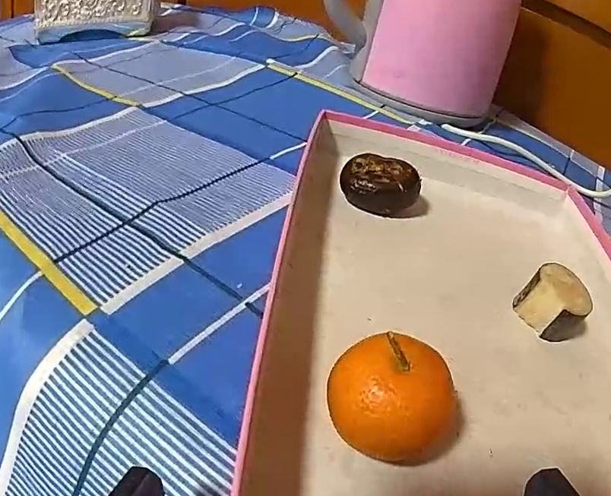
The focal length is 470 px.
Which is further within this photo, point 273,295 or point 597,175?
point 597,175

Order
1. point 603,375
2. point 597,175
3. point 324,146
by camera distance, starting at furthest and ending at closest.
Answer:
point 597,175
point 324,146
point 603,375

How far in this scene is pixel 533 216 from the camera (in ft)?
0.962

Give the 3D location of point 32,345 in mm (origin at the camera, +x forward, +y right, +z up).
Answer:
(152, -104, -32)

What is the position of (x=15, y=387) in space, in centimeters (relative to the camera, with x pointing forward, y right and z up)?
(14.6, -11.1, -4.6)

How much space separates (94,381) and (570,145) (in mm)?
551

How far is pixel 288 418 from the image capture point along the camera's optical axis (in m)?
0.138

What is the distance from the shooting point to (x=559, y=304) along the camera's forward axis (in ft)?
0.604

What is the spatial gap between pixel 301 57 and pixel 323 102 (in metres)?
0.142

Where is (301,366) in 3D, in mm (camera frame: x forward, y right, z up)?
(158, -2, -41)

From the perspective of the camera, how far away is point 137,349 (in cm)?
15.3

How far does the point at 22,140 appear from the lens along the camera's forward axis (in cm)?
25.9

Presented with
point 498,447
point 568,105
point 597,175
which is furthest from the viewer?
point 568,105

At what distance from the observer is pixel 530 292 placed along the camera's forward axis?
0.198 meters

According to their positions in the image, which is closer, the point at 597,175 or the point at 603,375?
the point at 603,375

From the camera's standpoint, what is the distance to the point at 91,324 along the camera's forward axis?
15.9 cm

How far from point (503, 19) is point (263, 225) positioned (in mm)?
306

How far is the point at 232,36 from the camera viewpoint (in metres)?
0.551

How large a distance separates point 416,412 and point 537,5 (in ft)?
1.749

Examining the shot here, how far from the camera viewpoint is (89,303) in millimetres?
167

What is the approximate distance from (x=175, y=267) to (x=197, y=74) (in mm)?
287

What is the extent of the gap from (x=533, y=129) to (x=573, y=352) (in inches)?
14.30
